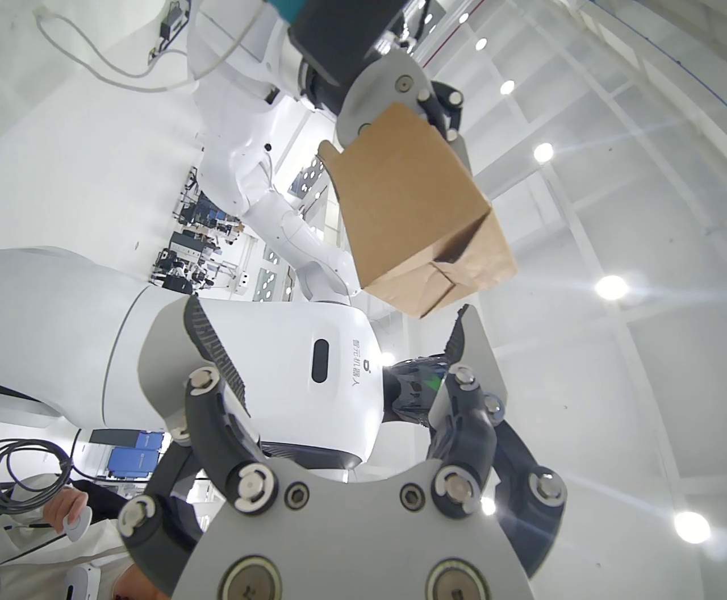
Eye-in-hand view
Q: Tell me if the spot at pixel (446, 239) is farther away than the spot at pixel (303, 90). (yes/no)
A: No.
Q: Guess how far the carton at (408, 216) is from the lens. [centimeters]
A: 15.1 cm.
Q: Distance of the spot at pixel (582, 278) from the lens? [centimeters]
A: 351.6 cm.
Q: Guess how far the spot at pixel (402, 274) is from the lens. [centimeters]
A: 15.9 cm.
